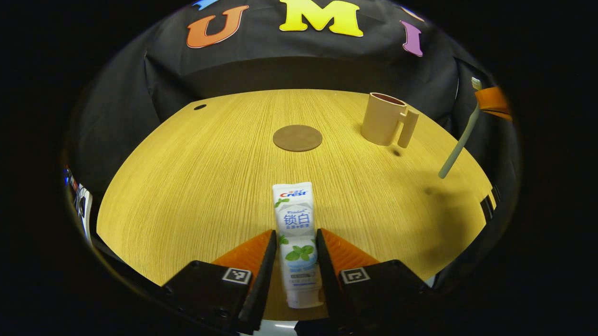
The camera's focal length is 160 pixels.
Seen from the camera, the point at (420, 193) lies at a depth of 0.173 m.
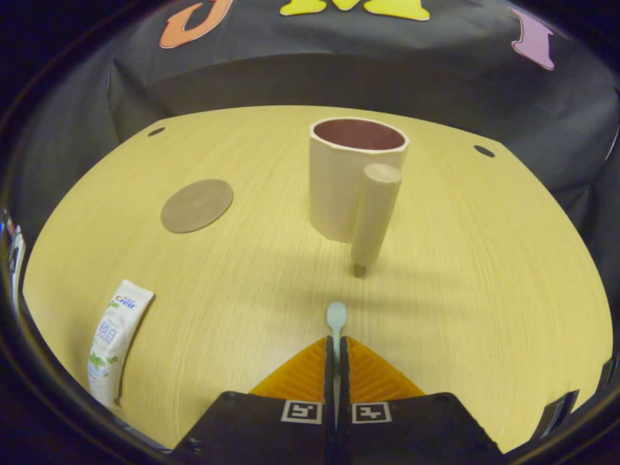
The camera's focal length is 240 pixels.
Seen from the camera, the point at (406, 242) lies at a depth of 0.199 m.
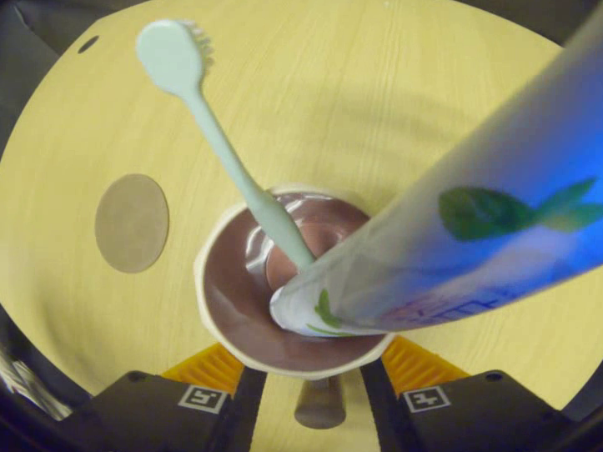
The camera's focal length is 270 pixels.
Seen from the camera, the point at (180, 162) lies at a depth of 0.193 m.
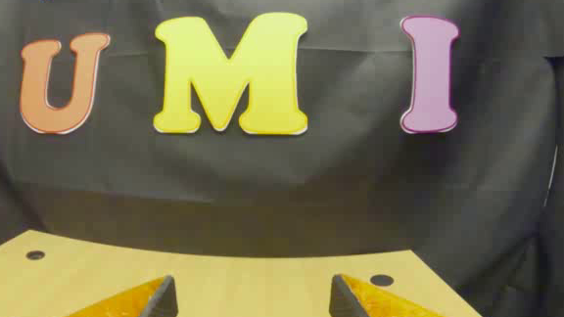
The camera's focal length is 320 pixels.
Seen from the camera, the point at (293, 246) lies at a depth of 0.744 m.
